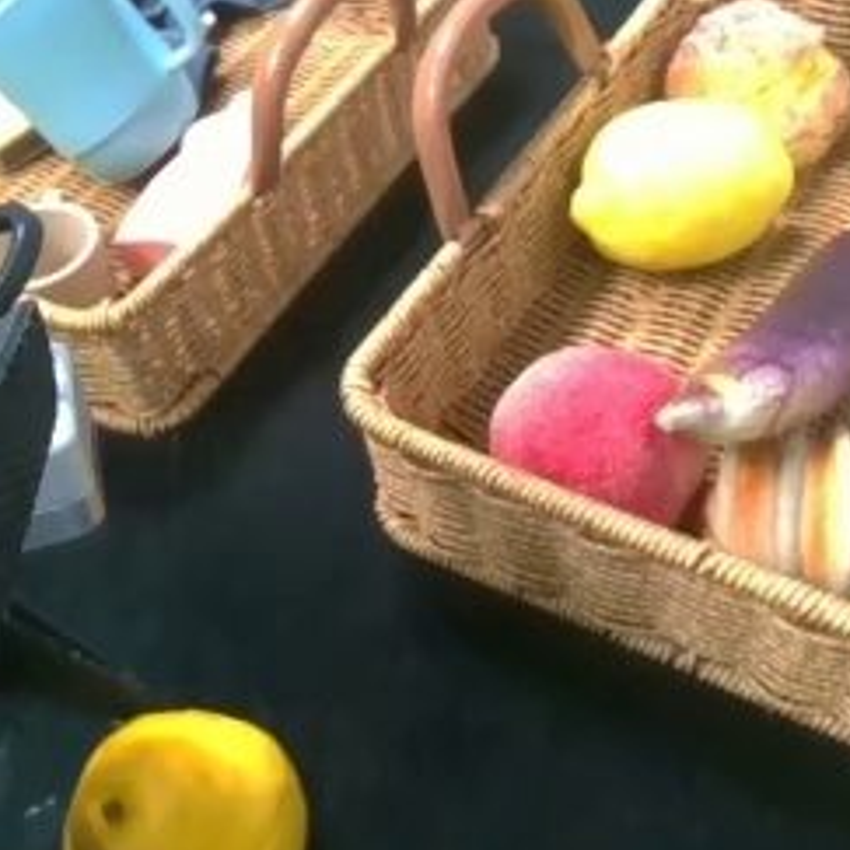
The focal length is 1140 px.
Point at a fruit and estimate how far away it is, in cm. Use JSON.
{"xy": [687, 169], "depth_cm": 43.1}
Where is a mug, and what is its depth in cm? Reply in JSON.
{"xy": [57, 43], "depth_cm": 53.7}
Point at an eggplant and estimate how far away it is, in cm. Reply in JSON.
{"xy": [795, 365], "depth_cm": 33.7}
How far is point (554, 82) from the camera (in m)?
0.57
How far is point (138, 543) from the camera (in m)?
0.44
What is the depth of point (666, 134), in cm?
43.4
